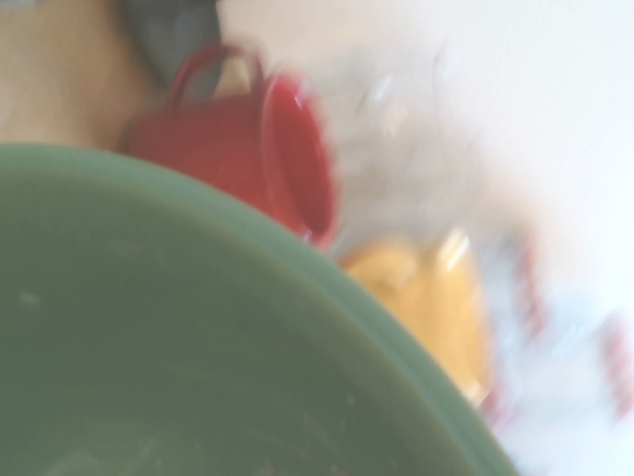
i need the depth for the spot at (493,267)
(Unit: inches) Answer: 26.7 inches
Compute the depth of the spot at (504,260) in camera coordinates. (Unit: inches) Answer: 26.6 inches
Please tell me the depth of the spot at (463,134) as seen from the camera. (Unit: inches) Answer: 25.3 inches
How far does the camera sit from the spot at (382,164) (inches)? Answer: 25.5 inches
